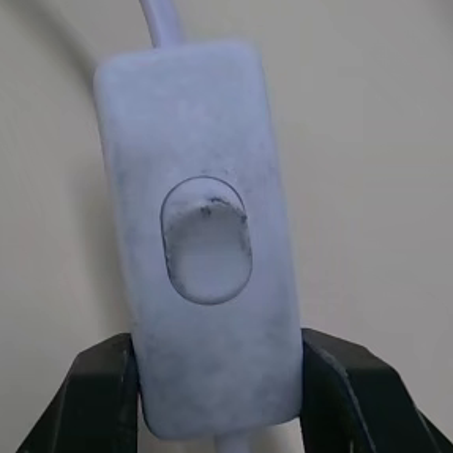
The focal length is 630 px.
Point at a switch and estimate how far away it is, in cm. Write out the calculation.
Position in the image: (194, 239)
Edges: (199, 177), (214, 304)
Apparent size = √((214 − 199)² + (304 − 177)²) = 128 px
Actual size ≈ 1.7 cm
Distance = focal length × actual size / apparent size = 630 × 1.7 / 128 = 8.4 cm
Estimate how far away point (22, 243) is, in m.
0.126
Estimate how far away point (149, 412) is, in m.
0.086
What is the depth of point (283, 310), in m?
0.085
